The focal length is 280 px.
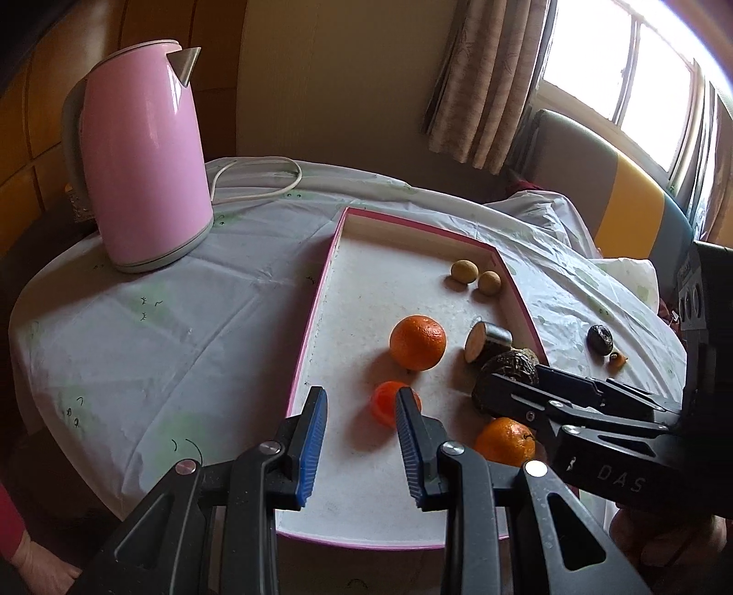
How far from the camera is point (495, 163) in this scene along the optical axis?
88.3 centimetres

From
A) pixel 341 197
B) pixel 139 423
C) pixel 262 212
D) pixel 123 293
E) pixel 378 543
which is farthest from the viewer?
pixel 341 197

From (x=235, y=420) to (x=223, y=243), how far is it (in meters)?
0.206

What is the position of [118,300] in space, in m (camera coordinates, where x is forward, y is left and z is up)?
(0.201, 0.238, 0.019)

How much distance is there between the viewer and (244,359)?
187 mm

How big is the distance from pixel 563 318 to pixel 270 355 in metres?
0.344

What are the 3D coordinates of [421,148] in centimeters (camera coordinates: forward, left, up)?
(107.9, -27.7, 77.1)

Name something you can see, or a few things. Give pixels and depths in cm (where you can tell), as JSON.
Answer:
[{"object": "small red-orange fruit", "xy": [387, 403], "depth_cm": 15.5}, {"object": "pink kettle", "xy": [141, 155]}]

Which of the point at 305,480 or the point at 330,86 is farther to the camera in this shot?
the point at 330,86

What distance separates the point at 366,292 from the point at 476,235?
231 millimetres

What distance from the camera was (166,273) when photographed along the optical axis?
0.776 ft

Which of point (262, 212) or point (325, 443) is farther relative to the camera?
point (262, 212)

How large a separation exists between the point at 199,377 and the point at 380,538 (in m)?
0.155

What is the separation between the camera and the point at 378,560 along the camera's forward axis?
113 millimetres

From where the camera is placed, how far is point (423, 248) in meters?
0.316

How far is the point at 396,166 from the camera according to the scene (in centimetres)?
117.6

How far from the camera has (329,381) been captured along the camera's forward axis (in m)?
0.183

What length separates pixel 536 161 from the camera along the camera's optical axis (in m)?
0.797
